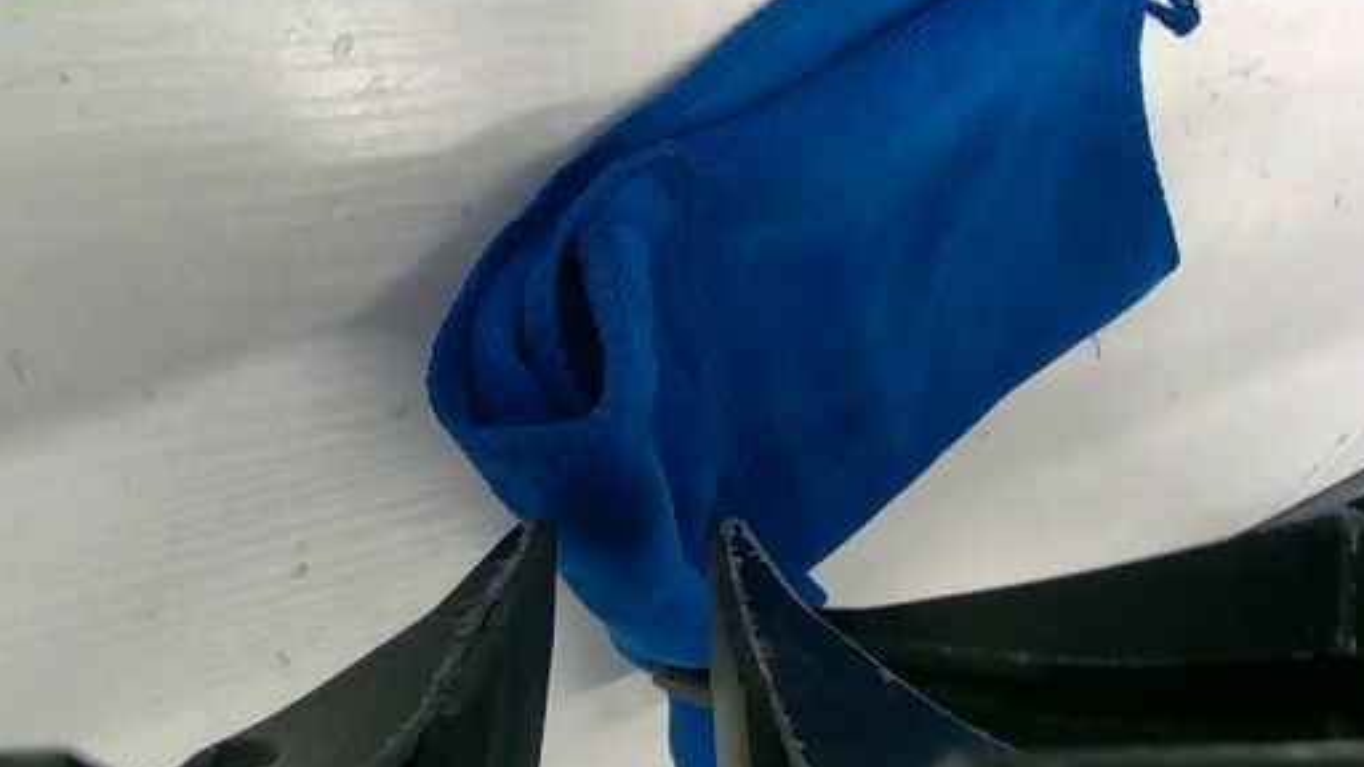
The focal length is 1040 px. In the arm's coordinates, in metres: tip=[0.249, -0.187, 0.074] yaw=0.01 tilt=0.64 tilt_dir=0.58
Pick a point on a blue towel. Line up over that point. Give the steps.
Blue towel: pixel (891, 201)
Going straight down, the gripper lands at: (577, 468)
Offset right in the picture: about 0.100 m
Offset up in the picture: about 0.011 m
Picture right, in the arm's axes = (cos(yaw), sin(yaw)) = (cos(0.01), sin(0.01)) = (1.000, 0.010)
Picture up, in the arm's axes = (-sin(yaw), cos(yaw)) = (-0.010, 1.000)
Move = offset right * picture right + offset up * picture up = 0.100 * (1.000, 0.010) + 0.011 * (-0.010, 1.000) = (0.100, 0.012) m
Goal = tip + move = (0.249, -0.187) + (0.100, 0.012) = (0.349, -0.175) m
Length of the move = sqrt(0.100^2 + 0.012^2) = 0.101 m
Already lined up (within 0.02 m)? 0.101 >= 0.02, so no
